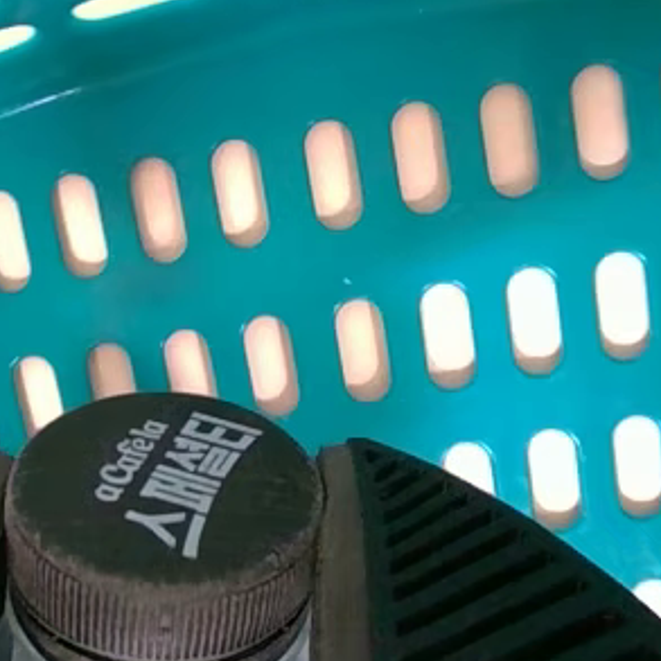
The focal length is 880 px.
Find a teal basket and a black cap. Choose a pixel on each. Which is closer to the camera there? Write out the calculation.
Teal basket: at (529, 174), depth ~ 18.1 cm
Black cap: at (163, 513), depth ~ 10.6 cm
Compare the depths: 10.6 < 18.1
Answer: black cap
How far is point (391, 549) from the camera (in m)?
0.099
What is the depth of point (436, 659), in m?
0.083
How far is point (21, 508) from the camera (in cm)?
10.5
